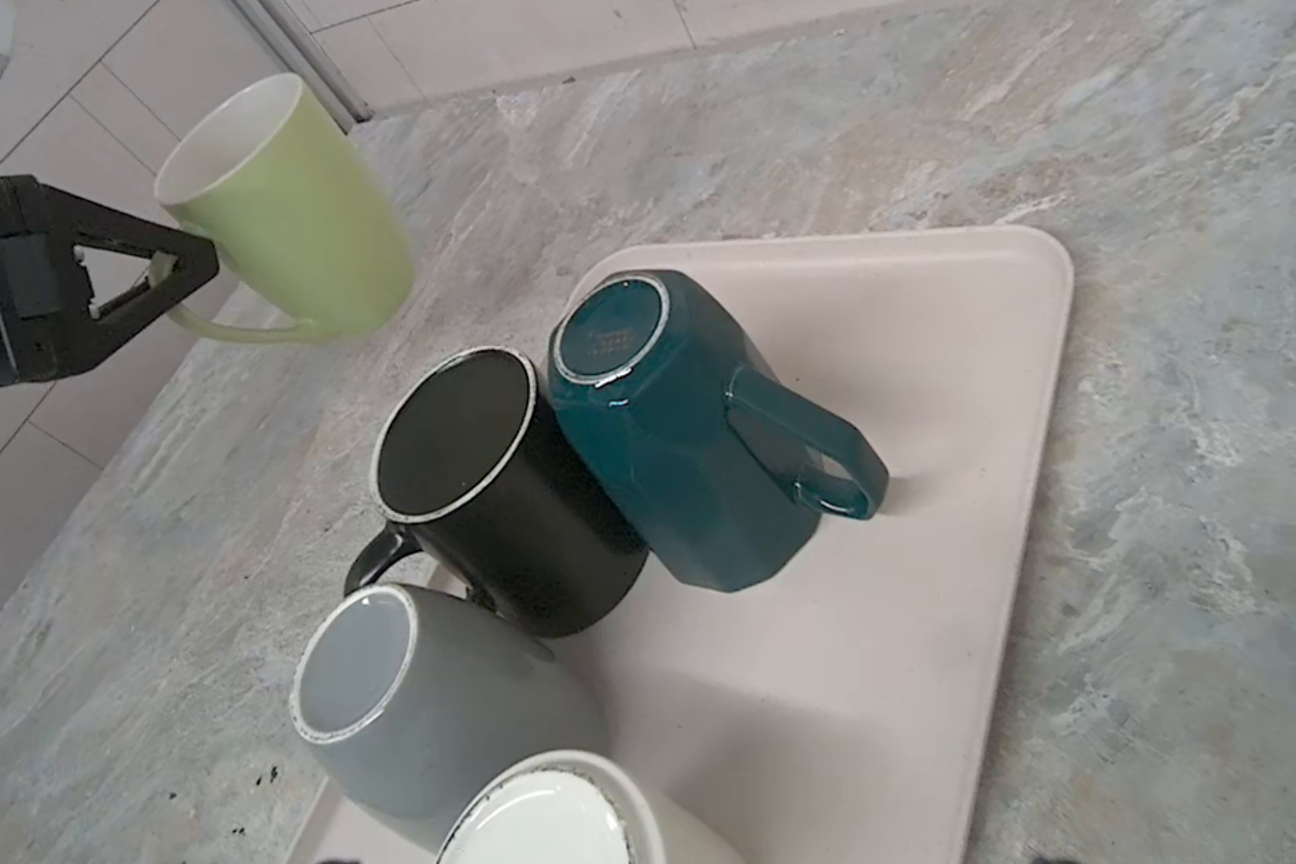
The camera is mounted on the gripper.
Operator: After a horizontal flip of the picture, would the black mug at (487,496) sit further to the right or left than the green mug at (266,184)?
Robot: left
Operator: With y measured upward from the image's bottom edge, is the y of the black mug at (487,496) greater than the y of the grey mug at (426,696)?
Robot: yes
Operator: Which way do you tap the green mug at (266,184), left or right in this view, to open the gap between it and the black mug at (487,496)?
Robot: left
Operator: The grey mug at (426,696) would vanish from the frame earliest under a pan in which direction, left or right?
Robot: right
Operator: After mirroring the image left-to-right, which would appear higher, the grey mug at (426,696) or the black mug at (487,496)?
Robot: the black mug
